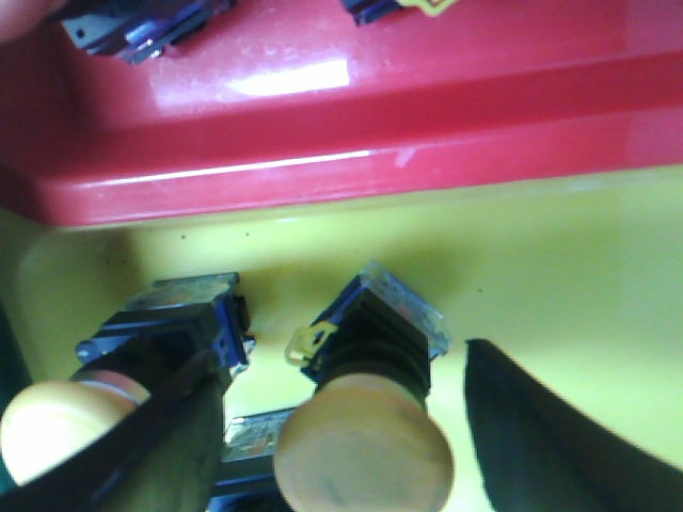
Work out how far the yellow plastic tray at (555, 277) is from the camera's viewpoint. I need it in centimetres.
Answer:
About 16.8 cm.
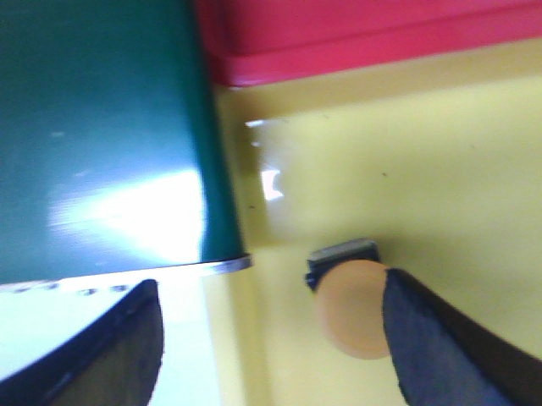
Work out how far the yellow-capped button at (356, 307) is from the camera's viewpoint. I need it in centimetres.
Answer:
About 15.9 cm.
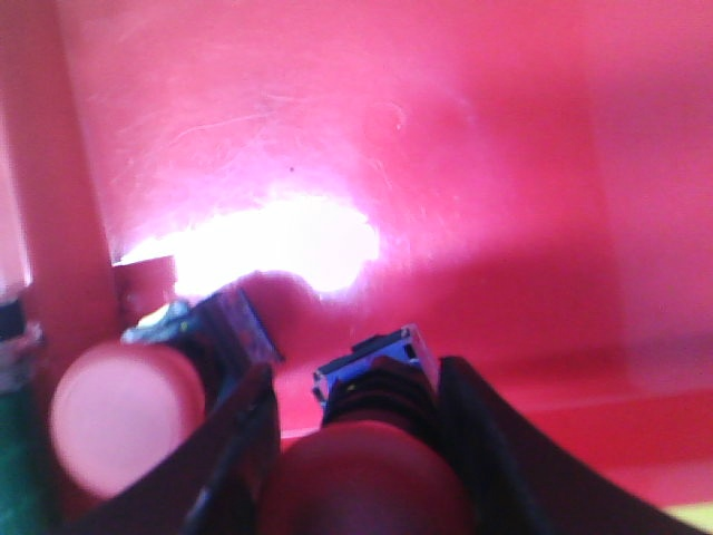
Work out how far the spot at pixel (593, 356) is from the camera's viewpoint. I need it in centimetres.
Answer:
About 19.8 cm.
